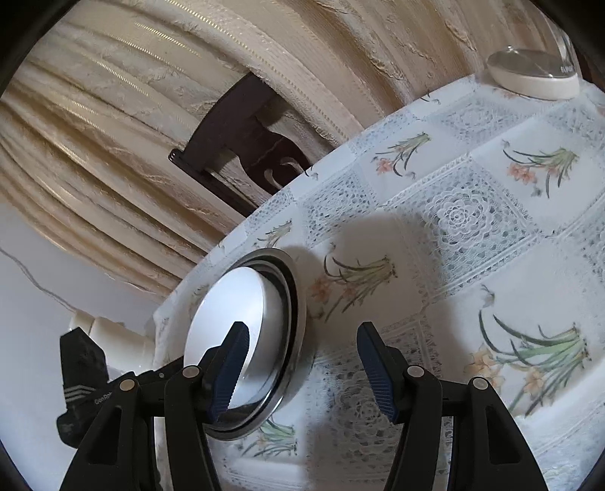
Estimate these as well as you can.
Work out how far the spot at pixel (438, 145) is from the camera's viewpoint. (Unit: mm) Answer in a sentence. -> From the viewpoint of this photo, the spot at pixel (438, 145) is 184 millimetres away.
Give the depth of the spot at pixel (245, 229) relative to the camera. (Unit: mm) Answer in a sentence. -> From the lens, the spot at pixel (245, 229) is about 369 millimetres away.
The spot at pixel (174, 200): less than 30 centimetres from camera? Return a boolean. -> false
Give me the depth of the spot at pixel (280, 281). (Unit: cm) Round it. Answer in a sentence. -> Seen from the camera, the spot at pixel (280, 281) lies at a depth of 17 centimetres.
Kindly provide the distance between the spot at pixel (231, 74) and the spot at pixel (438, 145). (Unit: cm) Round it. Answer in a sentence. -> Going straight from the spot at pixel (231, 74) to the spot at pixel (438, 145) covers 52 centimetres.
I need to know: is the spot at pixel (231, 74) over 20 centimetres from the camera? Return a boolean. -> true
